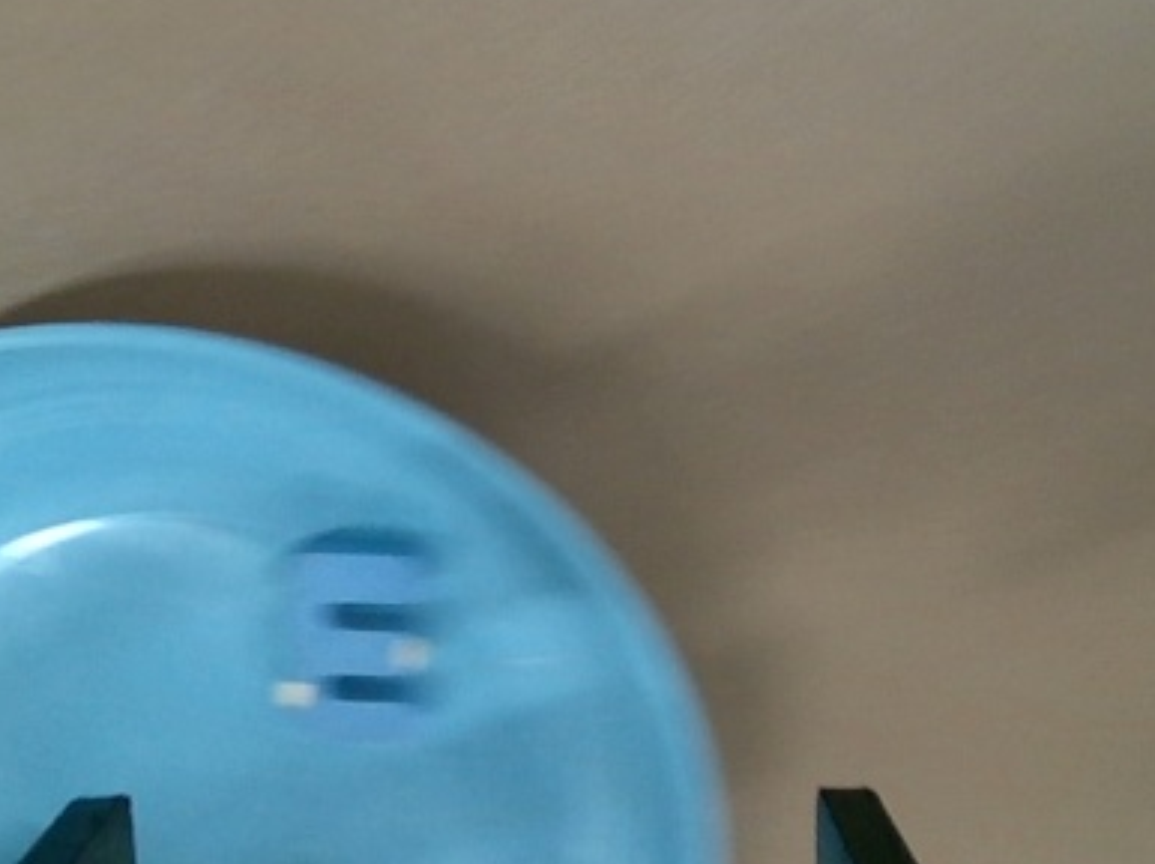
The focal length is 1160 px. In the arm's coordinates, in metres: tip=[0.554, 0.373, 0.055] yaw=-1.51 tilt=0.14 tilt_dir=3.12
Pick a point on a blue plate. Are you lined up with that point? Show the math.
Blue plate: at (16, 572)
Where the gripper would land: (492, 650)
Error right in the image ≈ -0.085 m
Error up in the image ≈ 0.015 m
Image right, in the arm's axes = (cos(yaw), sin(yaw)) = (cos(-1.51), sin(-1.51)) = (0.061, -0.998)
Image up, in the arm's axes = (-sin(yaw), cos(yaw)) = (0.998, 0.061)
Move = error right * image right + error up * image up = -0.085 * (0.061, -0.998) + 0.015 * (0.998, 0.061) = (0.010, 0.086) m
Goal = tip + move = (0.554, 0.373) + (0.010, 0.086) = (0.564, 0.459) m
Distance to move = sqrt(0.010^2 + 0.086^2) = 0.087 m
Lined up (within 0.02 m)? 0.087 >= 0.02, so no
